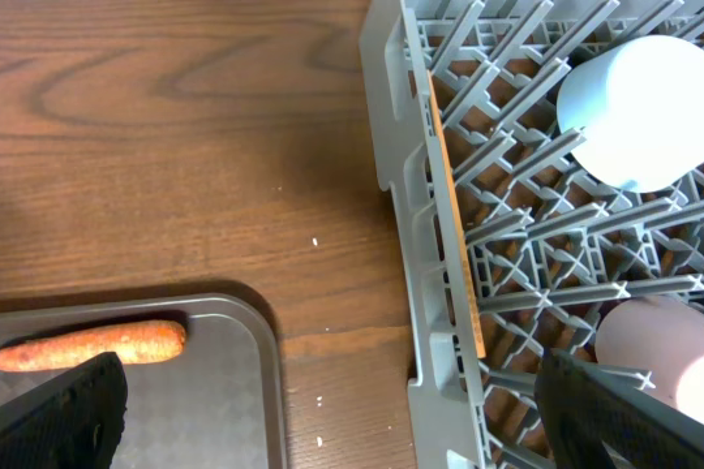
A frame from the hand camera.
Question: What's the left-right and up-down distance between where the gripper is pointing and the white cup seen at (647, 97)? Roughly is fine.
Answer: Move the gripper 22 cm right and 4 cm up.

Question: whats the distance gripper tips -> the grey rack seen at (583, 248)
Roughly is fine.
Answer: About 33 cm.

Question: what is distance of the orange carrot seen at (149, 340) to the camera
Roughly is fine.
Answer: 29 cm, roughly.

Question: Horizontally speaking, is the orange carrot right of the tool tip?
Answer: No

Question: How far ahead of your fingertips is the white cup seen at (647, 97), counting only the way the gripper faces? Roughly is fine.
Answer: I'd say 23 cm.

